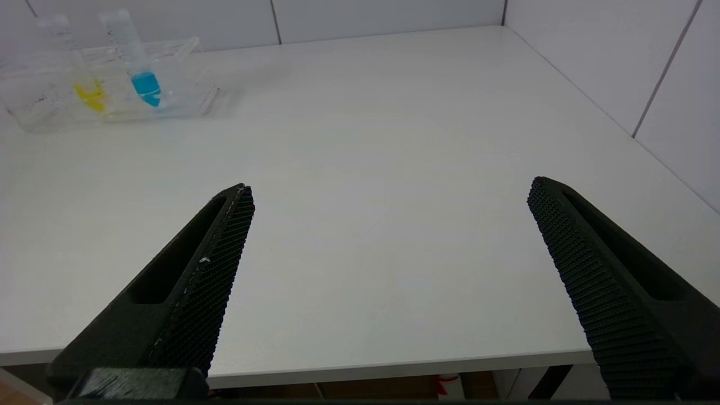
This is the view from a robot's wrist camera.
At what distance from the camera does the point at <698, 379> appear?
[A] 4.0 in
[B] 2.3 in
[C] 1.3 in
[B] 2.3 in
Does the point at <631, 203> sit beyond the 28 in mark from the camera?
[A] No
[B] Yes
[A] No
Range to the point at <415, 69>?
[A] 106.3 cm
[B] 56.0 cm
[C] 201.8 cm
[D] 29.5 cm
[B] 56.0 cm
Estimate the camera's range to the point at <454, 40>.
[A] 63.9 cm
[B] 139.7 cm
[A] 63.9 cm
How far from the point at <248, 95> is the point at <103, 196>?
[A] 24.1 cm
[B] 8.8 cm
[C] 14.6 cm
[A] 24.1 cm
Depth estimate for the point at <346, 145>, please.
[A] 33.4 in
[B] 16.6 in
[B] 16.6 in
